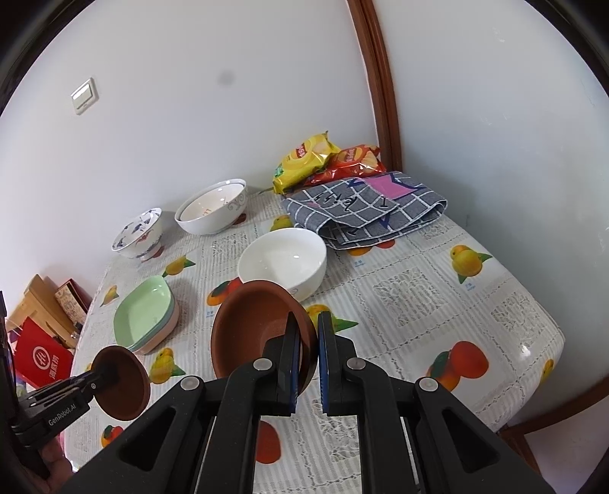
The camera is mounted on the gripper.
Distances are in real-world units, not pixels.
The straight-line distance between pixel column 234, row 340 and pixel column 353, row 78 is 710mm.
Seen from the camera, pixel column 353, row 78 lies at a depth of 520mm.
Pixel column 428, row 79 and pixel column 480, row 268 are 438mm apart.
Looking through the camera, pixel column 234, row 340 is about 130mm away.
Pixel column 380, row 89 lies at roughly 520mm from the camera.
